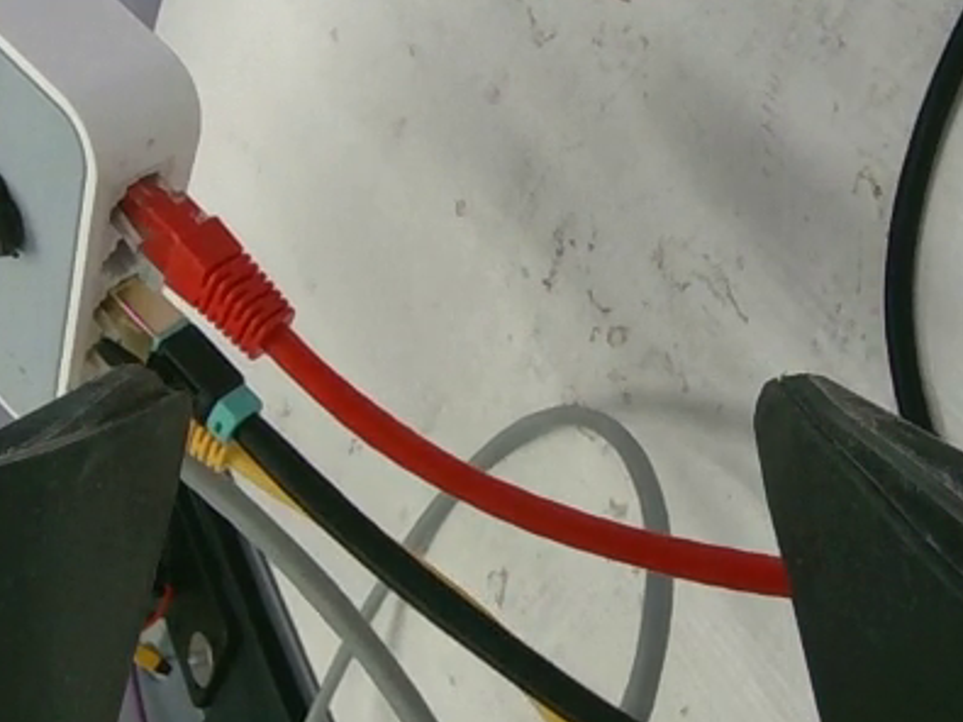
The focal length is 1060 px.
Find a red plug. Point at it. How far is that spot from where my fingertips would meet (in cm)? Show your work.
Where the fingertips would meet: at (465, 389), depth ≈ 14.9 cm
Red plug: at (196, 254), depth ≈ 17.3 cm
Forward = object depth - fingertip depth = 17.3 - 14.9 = 2.4 cm
Right of the fingertips ≈ -4.5 cm
Down from the fingertips ≈ -1.9 cm
Straight-line distance = √(forward² + right² + down²) = √(2.4² + (-4.5)² + (-1.9)²) = 5.4 cm
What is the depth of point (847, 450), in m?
0.115
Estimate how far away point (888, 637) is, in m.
0.103
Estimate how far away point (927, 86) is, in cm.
25.9
